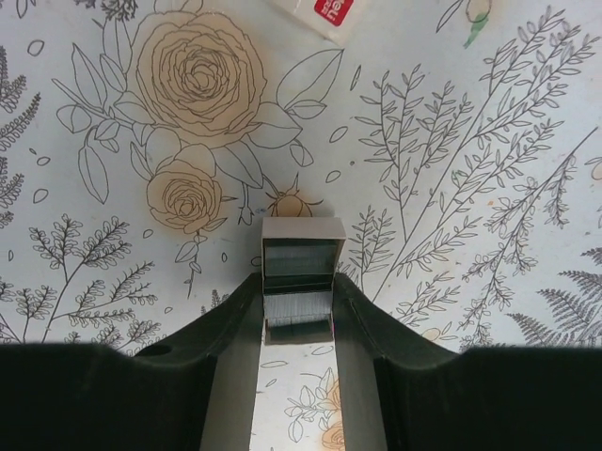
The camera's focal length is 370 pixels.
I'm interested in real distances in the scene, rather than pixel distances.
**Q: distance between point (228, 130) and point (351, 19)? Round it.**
0.05 m

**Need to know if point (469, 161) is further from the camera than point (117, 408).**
Yes

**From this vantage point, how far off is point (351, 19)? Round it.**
0.10 m

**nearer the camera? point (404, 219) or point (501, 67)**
Point (501, 67)

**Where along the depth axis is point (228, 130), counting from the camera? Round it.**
0.12 m

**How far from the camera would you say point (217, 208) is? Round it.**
0.14 m

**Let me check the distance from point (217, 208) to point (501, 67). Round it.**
0.11 m

